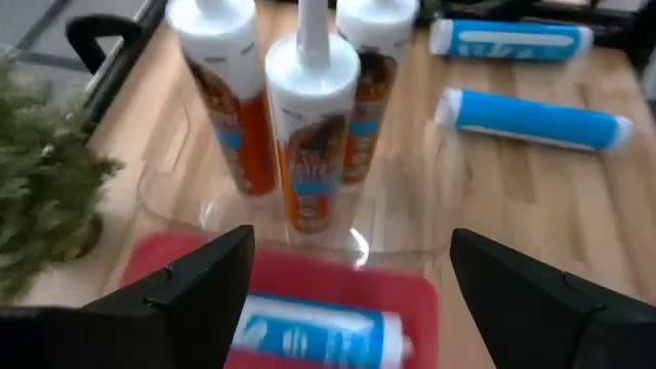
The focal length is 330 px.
Need depth of the pink tray near (290, 275) from the camera.
around 0.291 metres

how big is the blue canister near (467, 39) lengthwise
around 0.235 metres

Compute the norm of the vector from the blue canister near (467, 39) to the pink tray near (290, 275).
around 0.420 metres

